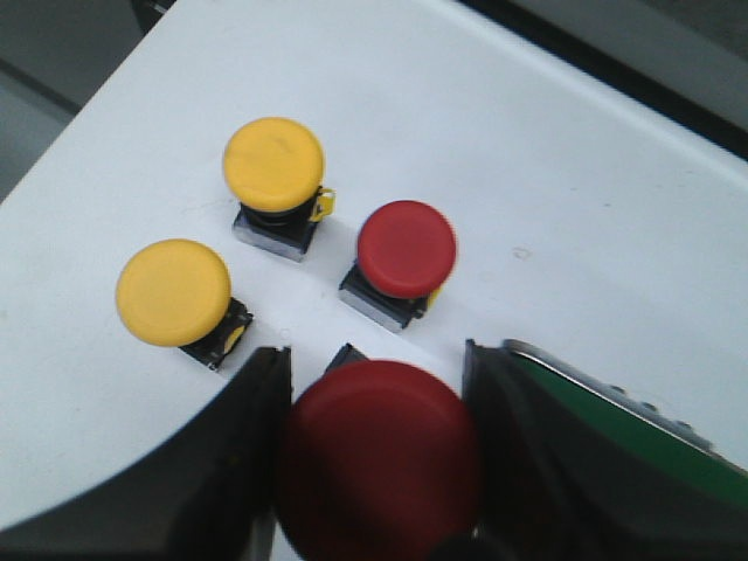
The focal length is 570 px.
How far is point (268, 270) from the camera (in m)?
0.281
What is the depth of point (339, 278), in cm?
28.4
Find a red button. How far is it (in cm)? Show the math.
Pixel: (380, 457)
Edge pixels: (278, 459), (478, 459)
Size in pixels = 478 - 278 = 200 px
Physical size ≈ 3.6 cm
Depth = focal length * physical size / size in pixels = 570 * 3.6 / 200 = 10.3 cm
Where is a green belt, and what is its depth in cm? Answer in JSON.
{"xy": [655, 449], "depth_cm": 20.5}
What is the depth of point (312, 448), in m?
0.103
